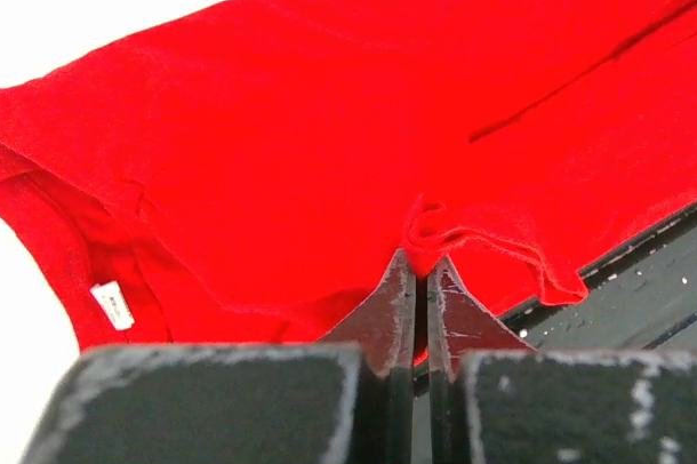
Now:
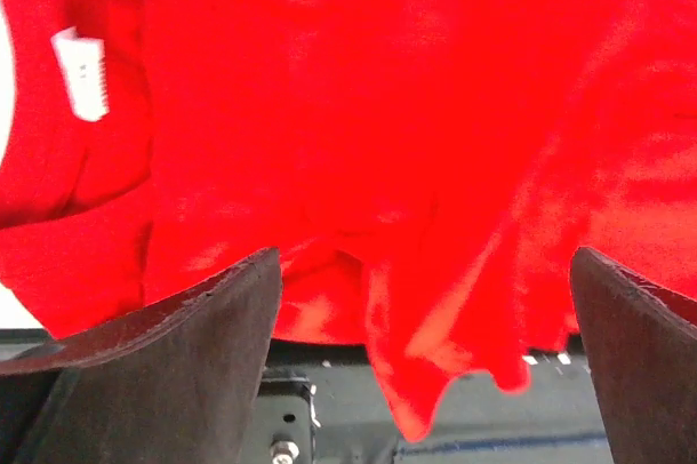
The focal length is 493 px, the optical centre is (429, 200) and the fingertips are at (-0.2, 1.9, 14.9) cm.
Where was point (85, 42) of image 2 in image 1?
[108, 284]
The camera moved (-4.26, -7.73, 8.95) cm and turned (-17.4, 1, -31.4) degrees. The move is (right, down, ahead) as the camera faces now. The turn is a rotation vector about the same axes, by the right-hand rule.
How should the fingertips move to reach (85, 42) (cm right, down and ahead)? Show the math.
Match in image 1: (108, 284)
Lens distortion: small
Without the rotation = (108, 284) rotated by (17.4, -1, 31.4) degrees = (125, -53)
Disparity in y = -53 - 42 = -95 px
Pixels from centre = -53 - 200 = -253 px
Depth = (focal length * move down - pixels from centre * move ahead) / disparity = (493 * (-7.73) - (-253) * 8.95) / (-95) = (-3810.89 - (-2264.35)) / (-95) = -1546.54 / (-95) = 16.3 cm
Right of the camera = (x - centre x) * depth / focal length = (85 - 429) * 16.3 / 493 = -11.4 cm
Down from the camera = (y - centre y) * depth / focal length = (42 - 200) * 16.3 / 493 = -5.2 cm
From the fingertips = (right, down, depth) - fingertips = (-11.4, -5.2, 16.3) - (-0.2, 1.9, 14.9) = (-11.2, -7.1, 1.4) cm
Is that point where the fingertips would close? no
